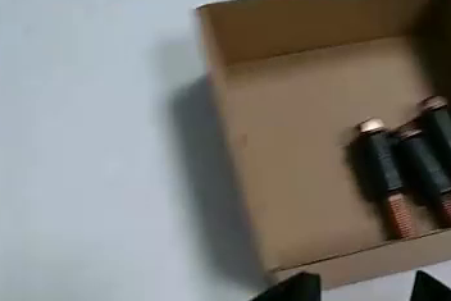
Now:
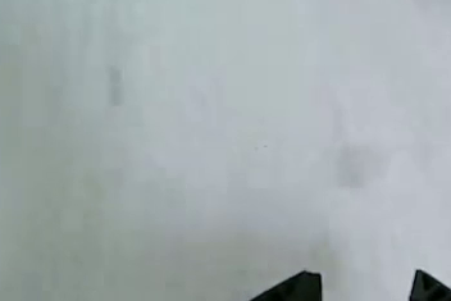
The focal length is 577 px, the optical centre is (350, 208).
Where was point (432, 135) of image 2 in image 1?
out of view
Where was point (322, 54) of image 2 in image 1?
out of view
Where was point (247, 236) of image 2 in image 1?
out of view
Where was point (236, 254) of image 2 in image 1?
out of view
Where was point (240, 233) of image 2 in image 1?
out of view
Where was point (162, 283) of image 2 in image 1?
out of view
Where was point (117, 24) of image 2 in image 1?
out of view
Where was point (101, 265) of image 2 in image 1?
out of view
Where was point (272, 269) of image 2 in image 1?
out of view
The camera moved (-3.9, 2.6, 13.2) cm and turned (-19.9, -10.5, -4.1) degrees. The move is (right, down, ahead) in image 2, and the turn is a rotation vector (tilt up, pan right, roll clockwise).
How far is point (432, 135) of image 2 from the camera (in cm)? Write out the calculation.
Same point in image 1: out of view, so can't triangulate
Estimated depth ≈ 16.0 cm
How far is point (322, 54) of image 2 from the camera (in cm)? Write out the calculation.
Same point in image 1: out of view, so can't triangulate
Estimated depth ≈ 16.6 cm
